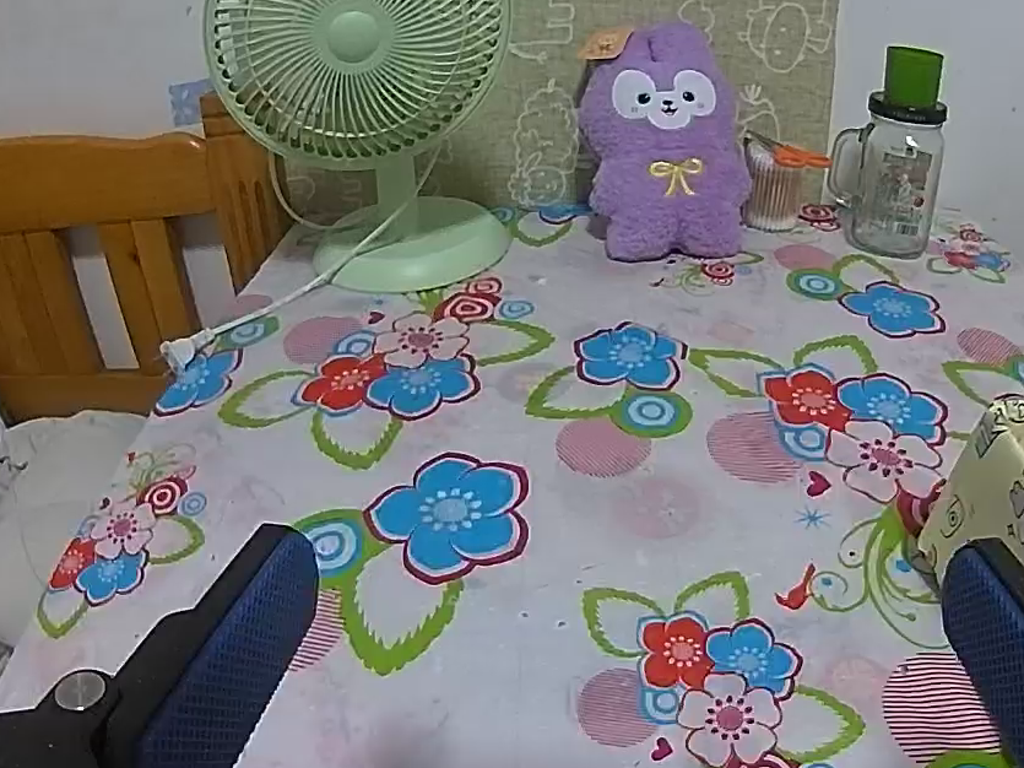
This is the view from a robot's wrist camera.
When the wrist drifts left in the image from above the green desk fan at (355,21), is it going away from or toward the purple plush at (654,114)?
Away from
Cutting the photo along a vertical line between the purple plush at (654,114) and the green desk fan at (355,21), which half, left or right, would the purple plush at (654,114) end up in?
Right
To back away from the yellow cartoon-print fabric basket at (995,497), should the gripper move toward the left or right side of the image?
Left
